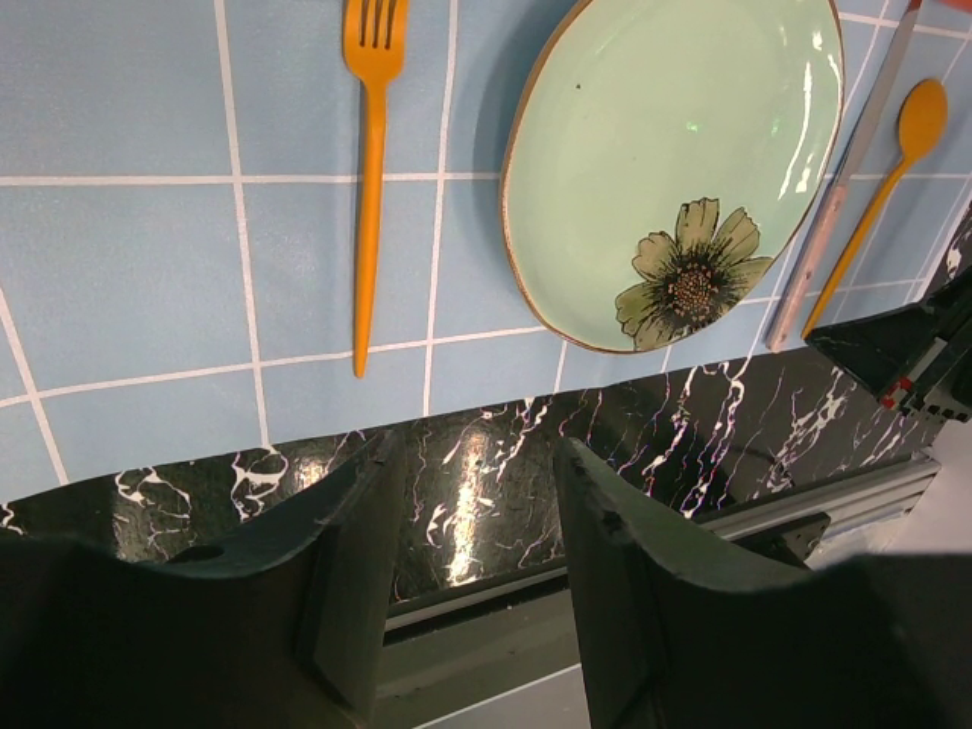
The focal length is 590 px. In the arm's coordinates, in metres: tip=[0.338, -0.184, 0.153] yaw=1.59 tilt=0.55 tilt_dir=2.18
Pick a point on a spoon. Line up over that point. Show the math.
Spoon: at (922, 120)
Where the gripper would land: (337, 256)
Gap right in the picture: about 0.368 m
Gap up in the picture: about 0.035 m
Picture right, in the arm's axes = (cos(yaw), sin(yaw)) = (cos(1.59), sin(1.59)) = (-0.019, 1.000)
Picture up, in the arm's axes = (-sin(yaw), cos(yaw)) = (-1.000, -0.019)
Move = gap right * picture right + gap up * picture up = 0.368 * (-0.019, 1.000) + 0.035 * (-1.000, -0.019) = (-0.042, 0.367) m
New position = tip + move = (0.338, -0.184) + (-0.042, 0.367) = (0.296, 0.183) m
Distance to move = sqrt((-0.042)^2 + 0.367^2) = 0.369 m
Lined up to begin with (within 0.02 m)? 0.369 >= 0.02, so no
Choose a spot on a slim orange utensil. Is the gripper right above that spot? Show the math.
Slim orange utensil: at (375, 64)
Where the gripper would land: (337, 256)
Gap right in the picture: about 0.021 m
Gap up in the picture: about 0.074 m
Picture right, in the arm's axes = (cos(yaw), sin(yaw)) = (cos(1.59), sin(1.59)) = (-0.019, 1.000)
Picture up, in the arm's axes = (-sin(yaw), cos(yaw)) = (-1.000, -0.019)
Move = gap right * picture right + gap up * picture up = 0.021 * (-0.019, 1.000) + 0.074 * (-1.000, -0.019) = (-0.074, 0.020) m
New position = tip + move = (0.338, -0.184) + (-0.074, 0.020) = (0.264, -0.164) m
Distance to move = sqrt((-0.074)^2 + 0.020^2) = 0.077 m
Lined up (within 0.02 m)? 0.077 >= 0.02, so no
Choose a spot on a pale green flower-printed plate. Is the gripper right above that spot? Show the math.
Pale green flower-printed plate: at (673, 137)
Where the gripper would land: (337, 256)
Gap right in the picture: about 0.167 m
Gap up in the picture: about 0.039 m
Picture right, in the arm's axes = (cos(yaw), sin(yaw)) = (cos(1.59), sin(1.59)) = (-0.019, 1.000)
Picture up, in the arm's axes = (-sin(yaw), cos(yaw)) = (-1.000, -0.019)
Move = gap right * picture right + gap up * picture up = 0.167 * (-0.019, 1.000) + 0.039 * (-1.000, -0.019) = (-0.042, 0.166) m
New position = tip + move = (0.338, -0.184) + (-0.042, 0.166) = (0.296, -0.018) m
Distance to move = sqrt((-0.042)^2 + 0.166^2) = 0.171 m
Lined up (within 0.02 m)? 0.171 >= 0.02, so no
